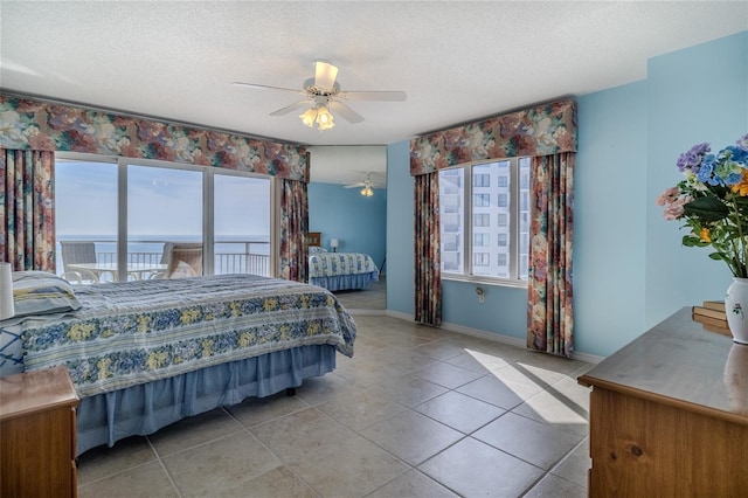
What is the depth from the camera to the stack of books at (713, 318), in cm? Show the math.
Edges: (692, 317), (726, 317)
Actual size parallel to the image plane ≈ 15.5 cm
Size in pixels = 726 - 692 = 34 px
Focal length ≈ 380 px
Depth = focal length * actual size / size in pixels = 380 * 15.5 / 34 = 173.2 cm
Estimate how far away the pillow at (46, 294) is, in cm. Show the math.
Edges: (14, 303), (80, 303)
Actual size parallel to the image plane ≈ 35.3 cm
Size in pixels = 80 - 14 = 66 px
Depth = focal length * actual size / size in pixels = 380 * 35.3 / 66 = 203.2 cm
